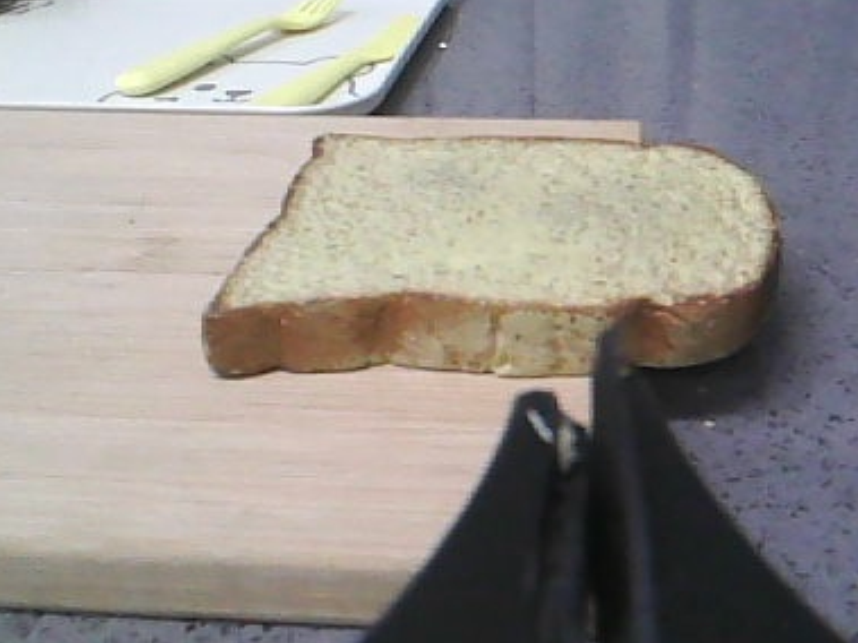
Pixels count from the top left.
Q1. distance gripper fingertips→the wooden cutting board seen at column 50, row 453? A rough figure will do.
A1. 0.17 m.

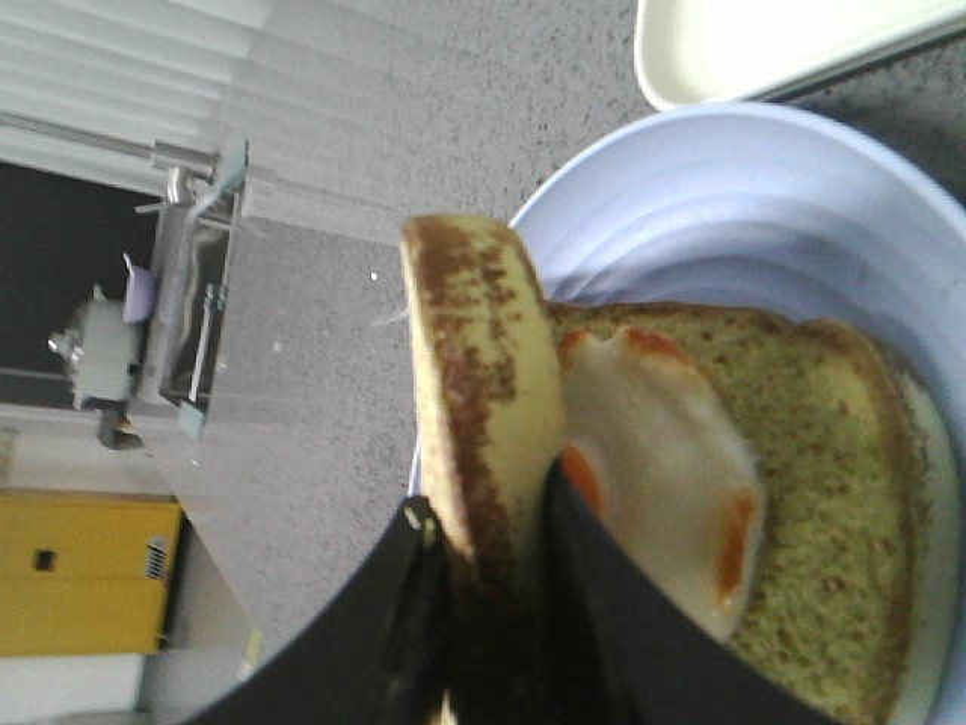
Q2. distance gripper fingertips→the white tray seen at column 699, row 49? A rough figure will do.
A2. 0.17 m.

